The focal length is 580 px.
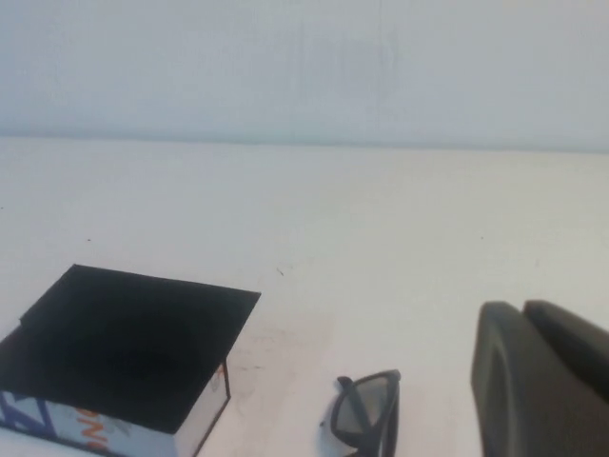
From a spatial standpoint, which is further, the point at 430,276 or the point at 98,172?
the point at 98,172

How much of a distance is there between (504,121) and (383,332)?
406 mm

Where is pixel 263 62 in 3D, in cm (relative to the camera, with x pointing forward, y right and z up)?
(74.3, -5.1, 22.9)

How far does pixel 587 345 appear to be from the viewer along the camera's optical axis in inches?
3.80

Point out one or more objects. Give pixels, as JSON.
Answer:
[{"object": "glasses", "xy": [366, 412]}]

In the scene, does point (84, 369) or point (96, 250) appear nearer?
point (84, 369)

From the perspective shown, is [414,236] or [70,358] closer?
[70,358]

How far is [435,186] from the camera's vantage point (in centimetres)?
67.9

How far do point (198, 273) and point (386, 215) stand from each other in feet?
0.699

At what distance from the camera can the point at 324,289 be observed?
1.671 ft

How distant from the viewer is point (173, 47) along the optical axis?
753mm

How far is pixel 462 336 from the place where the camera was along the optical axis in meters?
0.443

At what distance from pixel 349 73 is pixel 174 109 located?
25.2 cm

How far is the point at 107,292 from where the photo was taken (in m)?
0.450

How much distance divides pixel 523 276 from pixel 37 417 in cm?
39.6

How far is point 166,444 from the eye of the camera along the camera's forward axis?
0.338m

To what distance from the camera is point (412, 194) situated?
2.175 ft

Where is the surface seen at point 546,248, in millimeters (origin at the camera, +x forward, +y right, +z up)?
(545, 228, -8)
